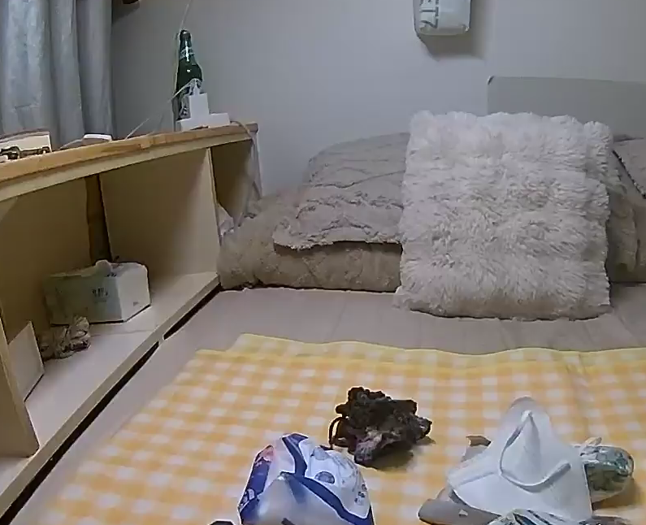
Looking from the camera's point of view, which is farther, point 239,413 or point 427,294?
point 427,294

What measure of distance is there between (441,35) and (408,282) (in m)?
0.685

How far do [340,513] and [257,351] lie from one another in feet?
1.496

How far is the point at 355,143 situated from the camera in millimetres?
1317

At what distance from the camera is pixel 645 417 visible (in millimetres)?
587

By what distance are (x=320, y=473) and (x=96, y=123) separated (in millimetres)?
1122

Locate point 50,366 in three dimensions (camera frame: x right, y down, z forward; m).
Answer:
(-0.387, 0.125, 0.786)

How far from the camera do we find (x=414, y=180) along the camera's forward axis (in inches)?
41.16

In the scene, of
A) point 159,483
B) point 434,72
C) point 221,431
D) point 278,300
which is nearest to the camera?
point 159,483

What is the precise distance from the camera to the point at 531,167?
0.958 meters

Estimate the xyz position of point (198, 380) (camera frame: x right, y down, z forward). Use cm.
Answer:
(-16.0, 14.3, 75.0)

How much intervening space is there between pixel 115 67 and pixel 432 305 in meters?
1.066

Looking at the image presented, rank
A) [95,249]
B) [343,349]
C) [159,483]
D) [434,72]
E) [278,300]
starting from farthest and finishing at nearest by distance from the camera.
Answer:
1. [434,72]
2. [95,249]
3. [278,300]
4. [343,349]
5. [159,483]

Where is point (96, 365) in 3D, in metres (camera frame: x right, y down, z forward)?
(-0.308, 0.123, 0.770)

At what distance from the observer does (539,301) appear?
90.8 cm

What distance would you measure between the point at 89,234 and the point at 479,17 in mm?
981

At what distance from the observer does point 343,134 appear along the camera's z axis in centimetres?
145.7

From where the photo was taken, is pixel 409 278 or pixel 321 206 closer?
pixel 409 278

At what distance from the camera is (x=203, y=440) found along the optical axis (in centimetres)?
61.1

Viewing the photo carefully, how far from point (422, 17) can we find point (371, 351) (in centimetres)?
81.4

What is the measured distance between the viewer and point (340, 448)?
0.593m

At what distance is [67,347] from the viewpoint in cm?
82.3

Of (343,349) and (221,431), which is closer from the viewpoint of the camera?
(221,431)
